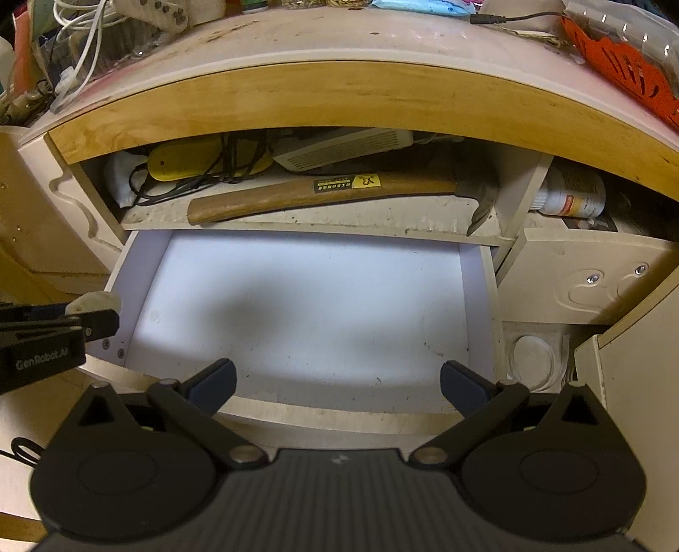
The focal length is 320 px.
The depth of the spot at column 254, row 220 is 31 centimetres.
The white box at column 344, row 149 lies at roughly 30 centimetres from the camera.
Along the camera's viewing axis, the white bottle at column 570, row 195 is 26 centimetres out.
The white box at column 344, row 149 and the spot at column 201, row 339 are 26 centimetres apart.
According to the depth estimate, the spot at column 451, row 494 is 4 centimetres from the camera.
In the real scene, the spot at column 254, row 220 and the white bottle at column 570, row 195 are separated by 34 centimetres, point to point.
